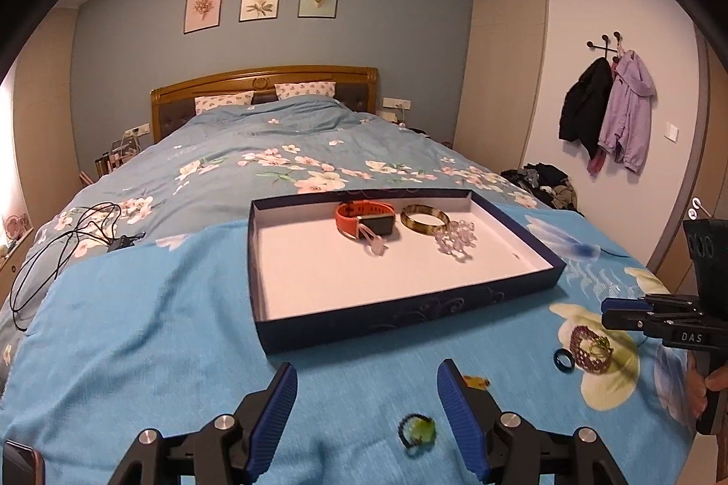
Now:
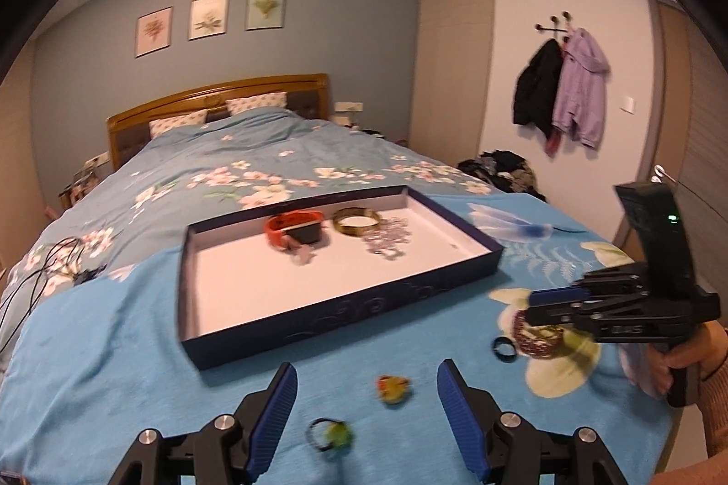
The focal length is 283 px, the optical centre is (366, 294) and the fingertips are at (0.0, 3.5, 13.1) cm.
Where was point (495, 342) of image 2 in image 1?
[556, 353]
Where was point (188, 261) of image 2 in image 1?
[253, 238]
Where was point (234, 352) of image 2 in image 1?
[306, 339]
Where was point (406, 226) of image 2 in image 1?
[473, 231]
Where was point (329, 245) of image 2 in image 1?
[400, 240]
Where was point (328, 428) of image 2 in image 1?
[414, 424]
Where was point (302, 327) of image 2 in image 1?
[385, 319]
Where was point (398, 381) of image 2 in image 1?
[480, 381]
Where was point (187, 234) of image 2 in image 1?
[251, 209]
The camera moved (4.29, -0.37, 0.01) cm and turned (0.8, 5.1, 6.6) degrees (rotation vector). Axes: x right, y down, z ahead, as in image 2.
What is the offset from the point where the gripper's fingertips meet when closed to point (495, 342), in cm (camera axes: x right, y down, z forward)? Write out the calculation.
Same point in image 1: (556, 353)
Lens distortion: too large to triangulate
Depth by eye: about 20.4 cm
Right of the camera: about 10.1 cm
Down from the camera: about 3.8 cm
Offset = (right, down, depth) - fingertips = (10.1, 3.8, 20.4) - (0.0, 3.5, 13.1) = (10.1, 0.3, 7.3) cm
Between the fingers? no
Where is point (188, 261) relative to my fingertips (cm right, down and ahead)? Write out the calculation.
Same point in image 1: (253, 238)
Lens distortion: too large to triangulate
Depth by eye: about 23.7 cm
Right of the camera: about -17.6 cm
Down from the camera: about -3.2 cm
Offset = (right, down, depth) - fingertips = (-17.6, -3.2, 23.7) - (0.0, 3.5, 13.1) = (-17.6, -6.7, 10.6) cm
Between the fingers? no
